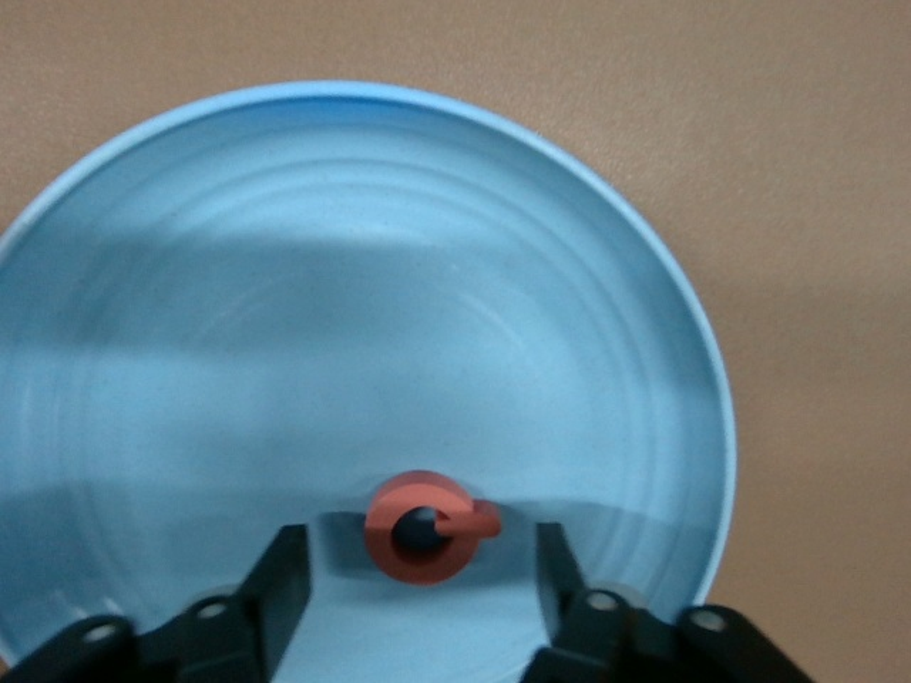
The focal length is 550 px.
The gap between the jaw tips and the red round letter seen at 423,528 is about 0.008m.
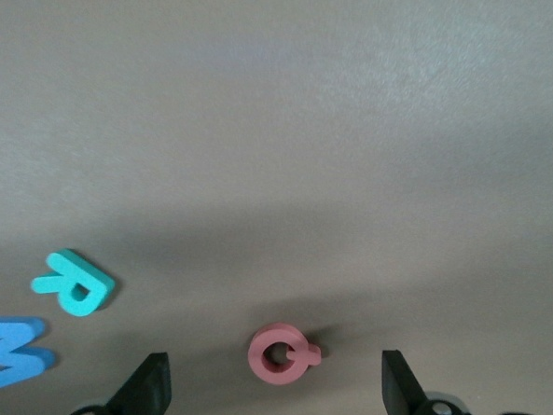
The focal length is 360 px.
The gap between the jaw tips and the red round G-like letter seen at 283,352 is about 0.039m.
